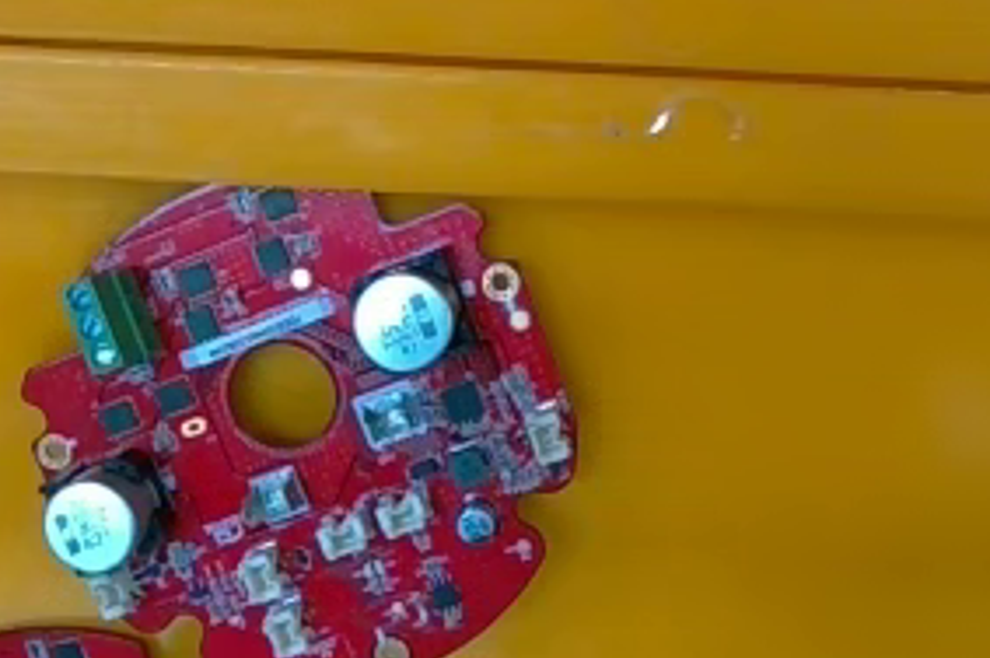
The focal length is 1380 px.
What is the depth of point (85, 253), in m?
0.23
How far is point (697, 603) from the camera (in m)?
0.26
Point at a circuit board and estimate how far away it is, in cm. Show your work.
Pixel: (442, 379)
Opposite edges: (48, 425), (572, 452)
Size in the image = √((572 - 48)² + (452 - 425)²) = 525 px
Physical size ≈ 9.2 cm
Depth = focal length × physical size / size in the image = 1380 × 9.2 / 525 = 24.2 cm
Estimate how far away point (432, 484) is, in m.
0.24
